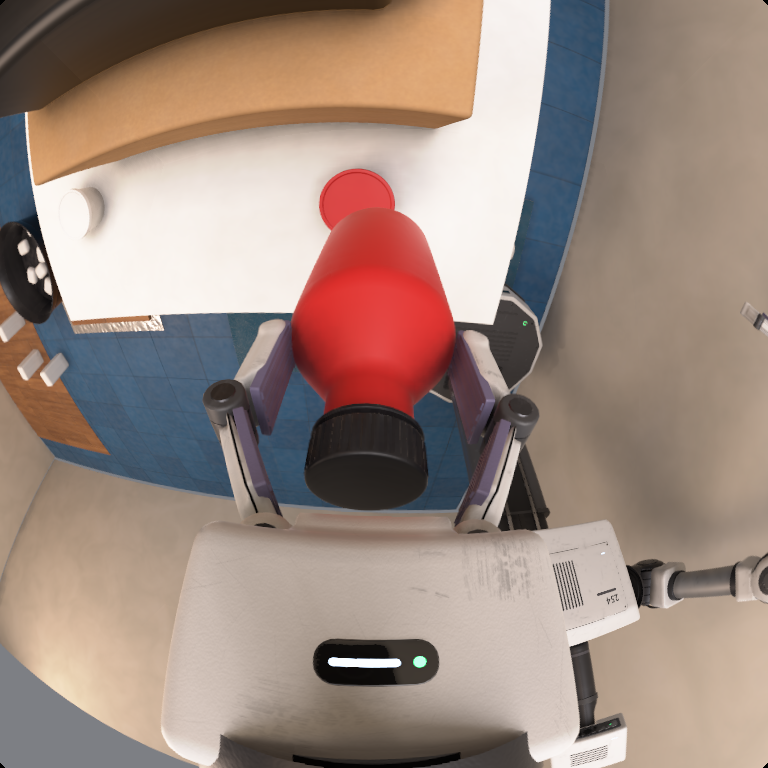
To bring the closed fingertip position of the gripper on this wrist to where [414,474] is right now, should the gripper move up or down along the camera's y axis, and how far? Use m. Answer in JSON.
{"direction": "down", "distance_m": 0.036}

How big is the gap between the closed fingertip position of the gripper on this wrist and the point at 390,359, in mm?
25

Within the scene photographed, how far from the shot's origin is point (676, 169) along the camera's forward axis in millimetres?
532

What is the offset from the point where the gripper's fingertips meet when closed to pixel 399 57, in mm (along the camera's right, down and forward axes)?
(19, -304, 64)

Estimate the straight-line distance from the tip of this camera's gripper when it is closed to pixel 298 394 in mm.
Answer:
1734

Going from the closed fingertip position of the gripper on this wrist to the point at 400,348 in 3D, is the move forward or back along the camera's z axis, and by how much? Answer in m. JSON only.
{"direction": "back", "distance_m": 0.022}

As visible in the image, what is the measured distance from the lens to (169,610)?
179.5 cm

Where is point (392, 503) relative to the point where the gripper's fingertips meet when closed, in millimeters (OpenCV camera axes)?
(7, 50, -33)

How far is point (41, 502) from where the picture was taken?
2.091 meters

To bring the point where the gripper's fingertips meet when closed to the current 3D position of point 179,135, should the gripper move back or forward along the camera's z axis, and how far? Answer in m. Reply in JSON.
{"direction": "forward", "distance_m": 0.154}

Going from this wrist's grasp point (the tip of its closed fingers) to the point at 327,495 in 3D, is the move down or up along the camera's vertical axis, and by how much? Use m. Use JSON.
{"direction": "down", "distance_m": 0.046}

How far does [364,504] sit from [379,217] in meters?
0.155

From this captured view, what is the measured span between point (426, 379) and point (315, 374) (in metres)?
0.043

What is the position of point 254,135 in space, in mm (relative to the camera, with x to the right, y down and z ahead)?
(-216, -415, 402)

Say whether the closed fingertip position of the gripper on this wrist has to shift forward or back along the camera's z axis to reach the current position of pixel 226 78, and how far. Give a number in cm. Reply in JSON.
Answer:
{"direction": "forward", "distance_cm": 6.3}

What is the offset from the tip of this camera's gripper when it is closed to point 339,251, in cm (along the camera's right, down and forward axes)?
(-1.6, -5.1, 0.5)

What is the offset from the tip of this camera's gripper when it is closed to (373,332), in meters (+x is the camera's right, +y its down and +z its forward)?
(0.001, -0.007, -0.023)

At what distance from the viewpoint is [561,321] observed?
4.355 feet

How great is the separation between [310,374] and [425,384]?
4.6cm

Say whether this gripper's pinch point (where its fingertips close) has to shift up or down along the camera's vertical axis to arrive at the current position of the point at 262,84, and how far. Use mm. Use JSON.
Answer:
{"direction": "up", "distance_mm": 289}
